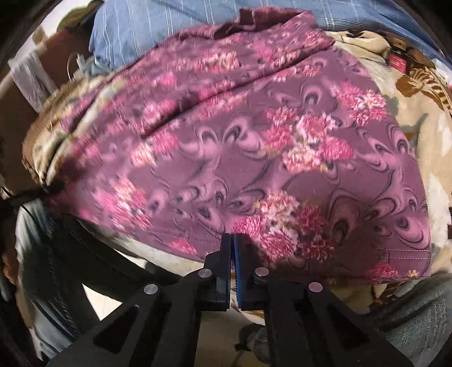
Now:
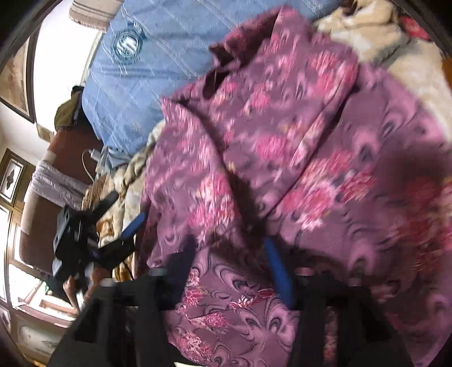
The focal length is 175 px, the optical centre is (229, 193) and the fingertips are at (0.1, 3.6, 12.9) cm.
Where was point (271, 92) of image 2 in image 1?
[270, 43]
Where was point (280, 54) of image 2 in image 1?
[287, 31]
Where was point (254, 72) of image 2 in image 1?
[262, 35]
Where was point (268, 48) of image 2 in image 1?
[280, 27]
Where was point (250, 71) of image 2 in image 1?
[259, 34]
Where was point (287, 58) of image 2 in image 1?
[290, 34]
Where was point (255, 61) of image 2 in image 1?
[266, 30]
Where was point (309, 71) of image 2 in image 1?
[301, 37]
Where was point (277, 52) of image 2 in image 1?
[285, 29]
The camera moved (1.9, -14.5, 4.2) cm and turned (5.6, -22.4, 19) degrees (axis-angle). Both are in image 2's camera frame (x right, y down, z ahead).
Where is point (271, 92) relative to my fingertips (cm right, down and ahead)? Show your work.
Same point in image 1: (270, 43)
Lens distortion: too large to triangulate
Depth by eye ~ 16.6 cm
Right of the camera ~ 4.7 cm
Down from the camera ~ -11.2 cm
From the fingertips = (right, down, depth) - fingertips = (4.7, -11.2, 16.6) - (0.1, 3.6, 12.9) = (4.6, -14.8, 3.7) cm
Is that point where the fingertips would close? no
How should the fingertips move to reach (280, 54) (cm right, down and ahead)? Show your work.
Same point in image 1: (287, 31)
Lens distortion: too large to triangulate
Depth by eye ~ 16.0 cm
Right of the camera ~ 6.4 cm
Down from the camera ~ -17.3 cm
From the fingertips = (right, down, depth) - fingertips = (6.4, -17.3, 16.0) - (0.1, 3.6, 12.9) = (6.3, -20.9, 3.1) cm
Is that point where the fingertips would close? no
